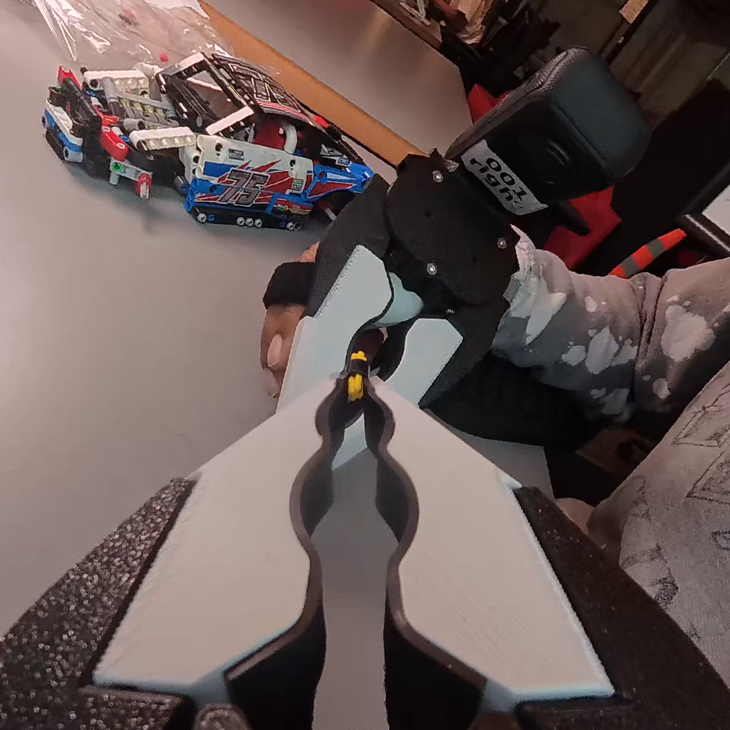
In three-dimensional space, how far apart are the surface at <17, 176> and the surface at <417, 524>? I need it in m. 0.324 m
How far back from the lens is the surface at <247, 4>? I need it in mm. 769 mm
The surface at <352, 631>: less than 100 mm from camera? no
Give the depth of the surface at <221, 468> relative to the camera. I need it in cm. 9.7 cm
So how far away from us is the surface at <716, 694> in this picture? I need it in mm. 58 mm
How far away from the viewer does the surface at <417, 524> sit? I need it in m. 0.084 m
